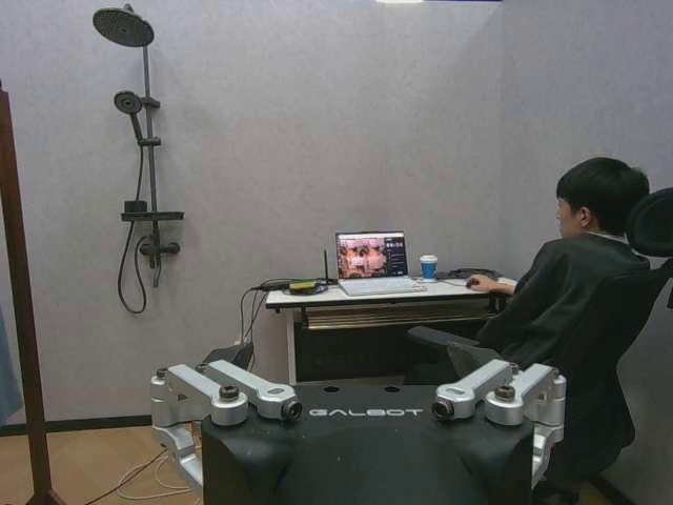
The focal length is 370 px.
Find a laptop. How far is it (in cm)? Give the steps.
Pixel: (372, 257)
Edges: (337, 265), (406, 260)
Apparent span = √((406 - 337)² + (265 - 260)²) = 69 px
Physical span ≈ 33.9 cm
Depth = focal length × physical span / apparent span = 370 × 33.9 / 69 = 181.8 cm
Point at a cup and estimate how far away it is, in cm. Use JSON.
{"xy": [428, 262], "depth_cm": 176.4}
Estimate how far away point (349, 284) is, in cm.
162.8
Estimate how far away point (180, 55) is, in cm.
172.8
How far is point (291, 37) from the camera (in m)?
1.800
